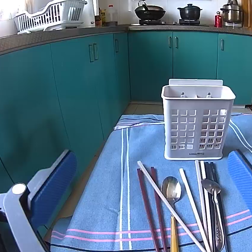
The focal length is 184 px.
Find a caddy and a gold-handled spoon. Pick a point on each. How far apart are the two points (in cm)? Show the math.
Caddy: at (198, 122), depth ≈ 35.5 cm
Gold-handled spoon: at (175, 244), depth ≈ 20.2 cm
Difference across the image ≈ 17.5 cm
Depth difference = 35.5 − 20.2 = 15.3 cm
Total distance = √(difference across the image² + depth difference²) = √(17.5² + 15.3²) = 23.2 cm
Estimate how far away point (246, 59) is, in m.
1.548
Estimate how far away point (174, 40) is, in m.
1.591
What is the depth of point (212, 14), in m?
1.883
